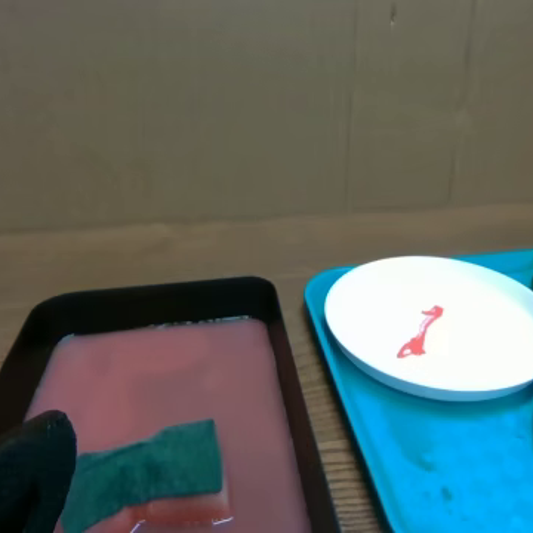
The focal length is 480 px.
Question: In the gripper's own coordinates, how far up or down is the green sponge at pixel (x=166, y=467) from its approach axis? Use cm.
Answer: The up/down move of the end effector in its own frame that lines it up with the green sponge at pixel (x=166, y=467) is 13.7 centimetres down.

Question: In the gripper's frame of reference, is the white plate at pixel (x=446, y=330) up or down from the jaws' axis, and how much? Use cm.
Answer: In the gripper's own frame, the vertical correction needed to align with the white plate at pixel (x=446, y=330) is 15.0 centimetres down.

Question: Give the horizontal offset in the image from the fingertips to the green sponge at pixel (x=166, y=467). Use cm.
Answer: The arm's lateral step to align the jaws with the green sponge at pixel (x=166, y=467) is 7.6 centimetres left.

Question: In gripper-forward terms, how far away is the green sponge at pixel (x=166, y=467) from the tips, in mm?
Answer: The approach-axis offset between the TCP and the green sponge at pixel (x=166, y=467) is 113 millimetres.

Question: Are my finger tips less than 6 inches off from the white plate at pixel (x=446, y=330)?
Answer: no

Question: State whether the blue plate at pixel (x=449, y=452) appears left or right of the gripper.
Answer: To grasp the blue plate at pixel (x=449, y=452), the jaws have to slide right.

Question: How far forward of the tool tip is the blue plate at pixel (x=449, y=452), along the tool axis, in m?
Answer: Moving straight along its axis, the tool tip reaches the level of the blue plate at pixel (x=449, y=452) after 0.146 metres.

